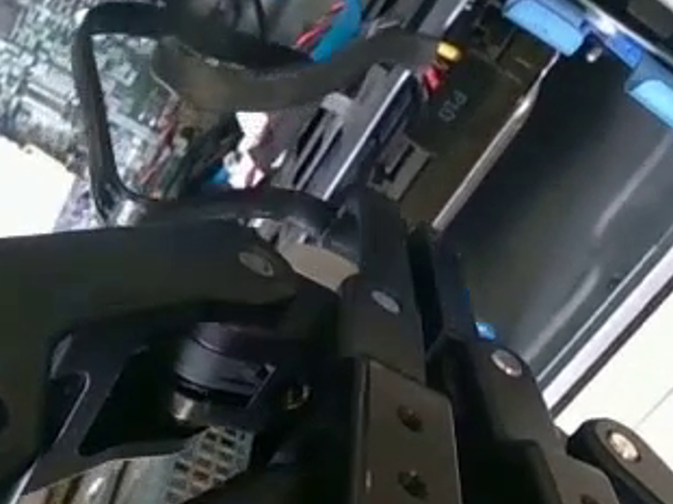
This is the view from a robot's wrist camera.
[request] dist the surface at [565, 126] to the surface at [468, 342]? (in cm)
[reply] 17.1 cm
[request] How far off is the surface at [35, 70] from whoever took this picture? (in cm)
[reply] 32.3 cm
[request] Tell me the distance from the camera to the surface at [615, 184]. (in cm)
[reply] 23.1 cm
[request] How far away does the surface at [658, 284] sit from the point where this was shot? (in cm)
[reply] 19.1 cm
[request] Distance of the surface at [622, 146] from the lens? (in cm)
[reply] 23.7 cm
